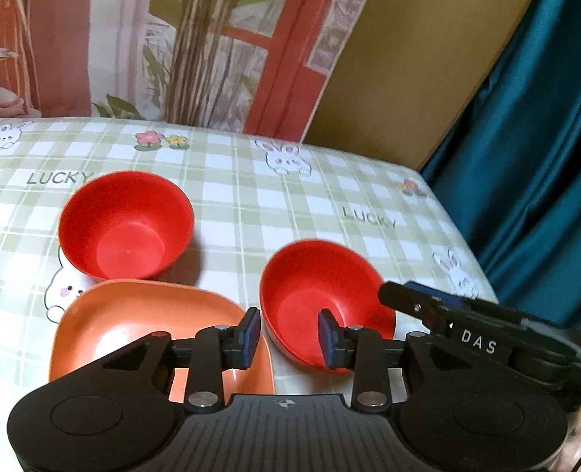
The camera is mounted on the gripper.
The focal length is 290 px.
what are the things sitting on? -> they're on a pale green and white checkered cloth with little bunnies and flowers on it.
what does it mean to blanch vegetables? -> boil briefly, then chill in ice water
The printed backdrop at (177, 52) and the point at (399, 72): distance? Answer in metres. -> 0.346 metres
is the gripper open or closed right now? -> it's open, with a gap between its two fingers.
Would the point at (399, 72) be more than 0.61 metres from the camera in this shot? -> no
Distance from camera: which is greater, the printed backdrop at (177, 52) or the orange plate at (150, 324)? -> the printed backdrop
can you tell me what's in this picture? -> a black robot gripper is reaching over a checkered tablecloth with two red bowls or cups and a larger orange dish on it, with patterned and plain fabric behind.
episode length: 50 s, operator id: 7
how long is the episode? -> 50 seconds
